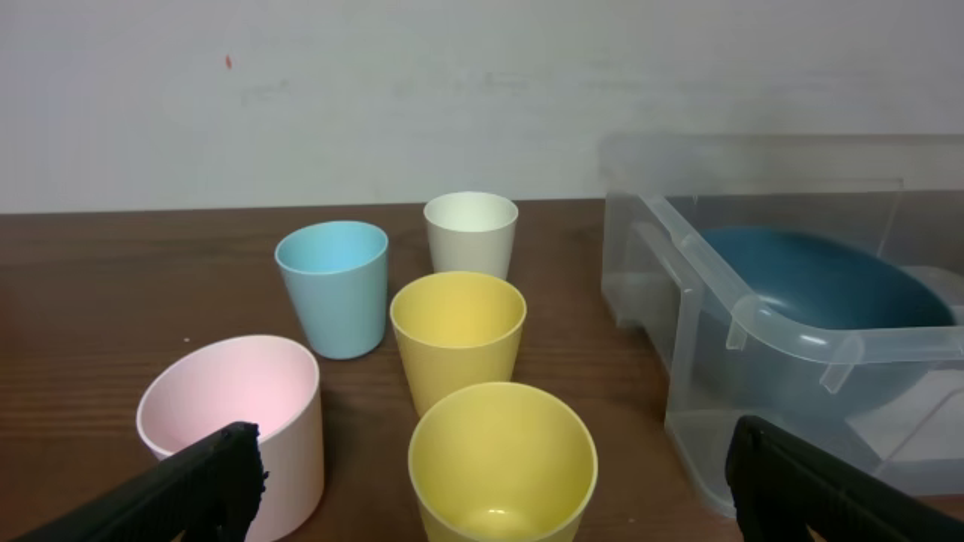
### Suppose the light blue cup at column 333, row 255 is slid to the right in the camera's view while the gripper stays still. Relative to the gripper, is the light blue cup at column 333, row 255 moving toward it or away from it?
Toward it.

### Panning which way, left or right, would bring the light blue cup at column 333, row 255 through the centre of the view before it exits?
Left.

### Suppose a check flags an error unless the pink cup at column 246, row 378 sits right of the gripper from the camera's view. Would the check pass?
No.

### If the camera swivels sideways, in which direction, left or right, does the pink cup at column 246, row 378 get centred before it is lost?
Left.

